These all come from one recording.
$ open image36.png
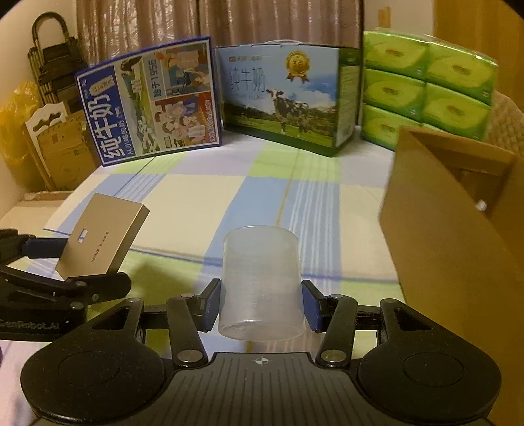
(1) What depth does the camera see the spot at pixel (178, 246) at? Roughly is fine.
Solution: As far as I can tell, the spot at pixel (178, 246) is 0.27 m from the camera.
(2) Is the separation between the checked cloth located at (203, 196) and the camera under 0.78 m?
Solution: Yes.
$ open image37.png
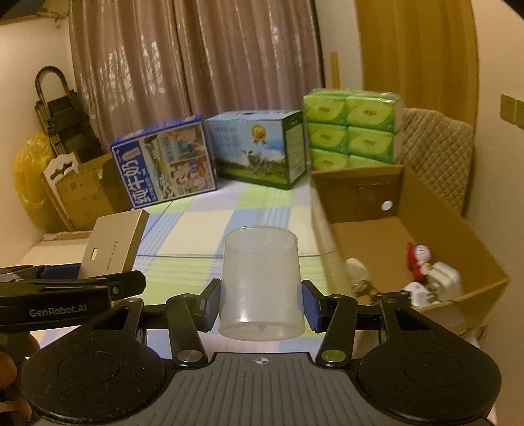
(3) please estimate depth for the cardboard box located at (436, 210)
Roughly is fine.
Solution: In camera coordinates, the cardboard box located at (436, 210) has a depth of 0.34 m.
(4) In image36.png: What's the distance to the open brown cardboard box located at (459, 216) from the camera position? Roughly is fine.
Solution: The open brown cardboard box located at (459, 216) appears at a camera distance of 0.12 m.
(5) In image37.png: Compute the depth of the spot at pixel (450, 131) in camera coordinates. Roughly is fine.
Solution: Relative to the camera, the spot at pixel (450, 131) sits at a depth of 0.60 m.
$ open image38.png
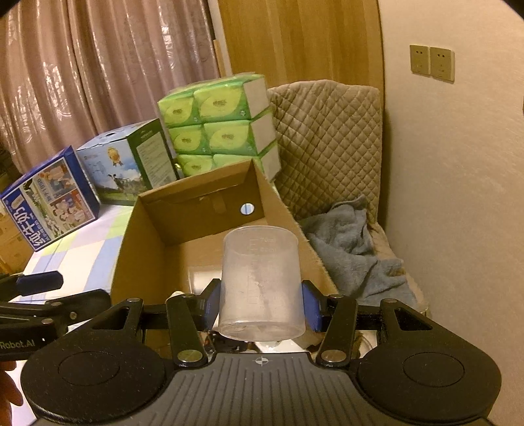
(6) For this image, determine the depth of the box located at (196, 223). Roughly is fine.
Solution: The camera is separated from the box located at (196, 223) by 0.44 m.
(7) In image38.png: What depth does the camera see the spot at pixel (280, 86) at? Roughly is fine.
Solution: Relative to the camera, the spot at pixel (280, 86) sits at a depth of 0.60 m.
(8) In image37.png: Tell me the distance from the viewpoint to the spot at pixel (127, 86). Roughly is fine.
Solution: As far as I can tell, the spot at pixel (127, 86) is 1.36 m from the camera.
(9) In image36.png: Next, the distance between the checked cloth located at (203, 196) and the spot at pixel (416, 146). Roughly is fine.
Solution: Taking depth into account, the checked cloth located at (203, 196) and the spot at pixel (416, 146) are 0.28 m apart.
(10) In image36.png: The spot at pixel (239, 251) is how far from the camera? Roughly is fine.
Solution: The depth of the spot at pixel (239, 251) is 0.13 m.
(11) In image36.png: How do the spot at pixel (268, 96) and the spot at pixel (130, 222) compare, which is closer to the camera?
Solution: Weighing the spot at pixel (268, 96) against the spot at pixel (130, 222) for camera distance, the nearer is the spot at pixel (130, 222).
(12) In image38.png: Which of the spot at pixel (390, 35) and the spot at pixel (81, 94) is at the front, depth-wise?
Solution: Measured from the camera, the closer of the spot at pixel (390, 35) and the spot at pixel (81, 94) is the spot at pixel (390, 35).
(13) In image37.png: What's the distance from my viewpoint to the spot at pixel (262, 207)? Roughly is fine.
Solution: The spot at pixel (262, 207) lies at roughly 0.62 m from the camera.
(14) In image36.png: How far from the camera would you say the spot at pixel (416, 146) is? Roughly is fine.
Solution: The distance between the lens and the spot at pixel (416, 146) is 0.17 m.
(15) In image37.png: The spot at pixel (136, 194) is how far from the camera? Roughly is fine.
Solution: The camera's distance to the spot at pixel (136, 194) comes out to 0.67 m.
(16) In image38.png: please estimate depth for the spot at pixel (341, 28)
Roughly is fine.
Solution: The camera is separated from the spot at pixel (341, 28) by 0.52 m.
